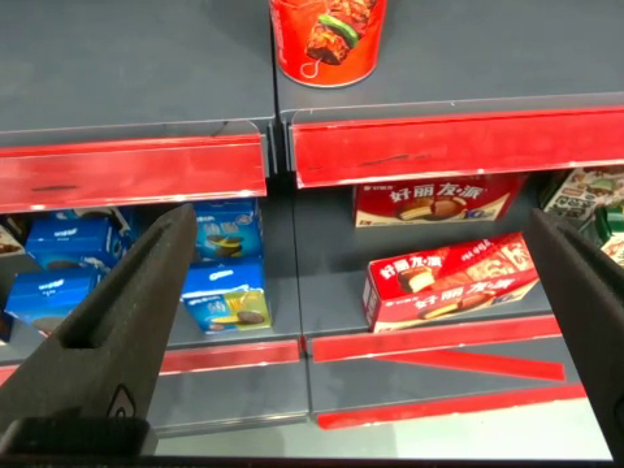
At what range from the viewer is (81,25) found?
0.307 m

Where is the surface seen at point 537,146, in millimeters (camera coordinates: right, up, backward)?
(149, 58, -272)

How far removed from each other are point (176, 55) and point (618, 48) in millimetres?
305

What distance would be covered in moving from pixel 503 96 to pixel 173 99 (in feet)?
0.675

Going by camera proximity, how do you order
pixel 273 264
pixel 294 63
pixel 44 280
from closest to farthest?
1. pixel 294 63
2. pixel 44 280
3. pixel 273 264

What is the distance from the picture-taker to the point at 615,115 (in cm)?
26.6

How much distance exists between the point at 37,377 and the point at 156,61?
0.259m

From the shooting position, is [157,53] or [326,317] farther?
[326,317]

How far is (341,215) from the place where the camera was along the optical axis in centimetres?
73.3

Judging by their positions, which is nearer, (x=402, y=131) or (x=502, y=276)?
(x=402, y=131)

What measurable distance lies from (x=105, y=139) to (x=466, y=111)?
0.221 metres

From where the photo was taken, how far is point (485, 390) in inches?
34.87

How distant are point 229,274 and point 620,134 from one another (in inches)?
16.35

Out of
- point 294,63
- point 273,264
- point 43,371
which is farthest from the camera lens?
point 273,264

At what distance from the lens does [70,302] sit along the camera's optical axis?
0.507m

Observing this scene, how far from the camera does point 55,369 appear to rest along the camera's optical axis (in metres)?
0.074

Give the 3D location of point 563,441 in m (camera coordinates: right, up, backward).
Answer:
(0.585, -0.482, -0.949)

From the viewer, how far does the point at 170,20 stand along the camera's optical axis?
0.308m

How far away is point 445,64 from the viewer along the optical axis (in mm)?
277

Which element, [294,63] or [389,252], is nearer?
[294,63]

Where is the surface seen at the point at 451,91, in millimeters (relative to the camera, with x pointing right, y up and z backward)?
(89, 90, -263)

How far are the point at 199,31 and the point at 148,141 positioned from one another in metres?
0.100

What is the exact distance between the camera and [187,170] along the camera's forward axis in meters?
0.262
